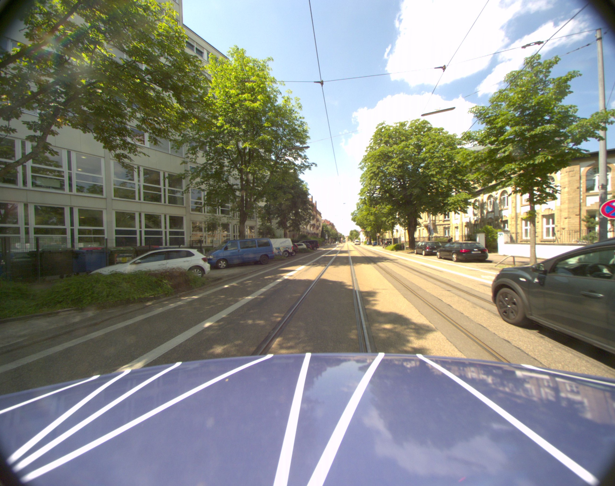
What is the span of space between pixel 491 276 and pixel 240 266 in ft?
48.6

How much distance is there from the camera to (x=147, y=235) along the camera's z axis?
1768cm

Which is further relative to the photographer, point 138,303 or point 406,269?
point 406,269

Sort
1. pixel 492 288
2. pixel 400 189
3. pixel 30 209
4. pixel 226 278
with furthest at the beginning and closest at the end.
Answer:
pixel 400 189 → pixel 30 209 → pixel 226 278 → pixel 492 288

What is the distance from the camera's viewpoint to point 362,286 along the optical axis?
308 inches

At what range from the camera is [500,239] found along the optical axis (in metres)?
17.2

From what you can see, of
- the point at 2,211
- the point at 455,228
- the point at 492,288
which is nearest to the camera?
the point at 492,288

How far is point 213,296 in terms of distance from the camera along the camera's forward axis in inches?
281

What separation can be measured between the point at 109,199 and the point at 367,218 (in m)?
49.9

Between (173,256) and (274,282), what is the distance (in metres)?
4.20

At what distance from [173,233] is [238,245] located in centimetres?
875

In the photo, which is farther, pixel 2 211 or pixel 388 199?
pixel 388 199

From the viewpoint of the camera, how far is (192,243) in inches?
774

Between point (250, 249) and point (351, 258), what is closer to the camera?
point (250, 249)

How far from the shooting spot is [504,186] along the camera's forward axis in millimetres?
10845

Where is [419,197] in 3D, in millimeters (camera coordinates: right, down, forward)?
(12431, -5327, 24147)

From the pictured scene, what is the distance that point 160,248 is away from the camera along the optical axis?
1838 centimetres

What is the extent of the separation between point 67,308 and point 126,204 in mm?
14609

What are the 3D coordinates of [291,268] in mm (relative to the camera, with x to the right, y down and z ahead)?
(-1129, 1465, 13695)

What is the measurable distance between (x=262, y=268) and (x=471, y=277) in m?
11.1

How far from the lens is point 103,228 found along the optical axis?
50.9 ft

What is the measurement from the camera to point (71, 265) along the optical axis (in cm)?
1008

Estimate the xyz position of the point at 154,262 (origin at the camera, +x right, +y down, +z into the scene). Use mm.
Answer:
(-5890, 647, 8251)
